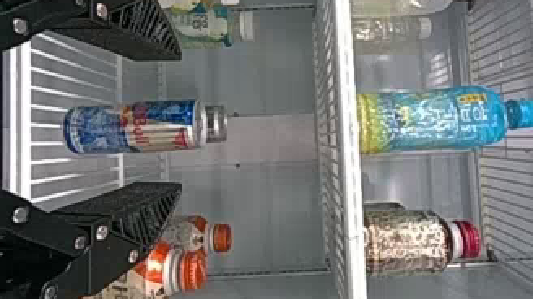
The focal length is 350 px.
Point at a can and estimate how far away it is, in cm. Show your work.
Position in the image: (145, 125)
Edge pixels: (133, 105), (137, 152)
Size in pixels = sqrt((137 - 133)^2 + (152 - 105)^2) = 47 px
True size: about 4.8 cm
Distance = focal length * true size / size in pixels = 350 * 4.8 / 47 = 35.7 cm
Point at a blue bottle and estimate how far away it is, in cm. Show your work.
Position in the image: (454, 117)
Edge pixels: (447, 90), (451, 147)
Size in pixels = sqrt((451 - 447)^2 + (147 - 90)^2) = 57 px
True size: about 5.7 cm
Distance = focal length * true size / size in pixels = 350 * 5.7 / 57 = 35.0 cm
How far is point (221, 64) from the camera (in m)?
0.648
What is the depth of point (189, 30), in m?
0.482
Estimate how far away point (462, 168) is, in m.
0.646
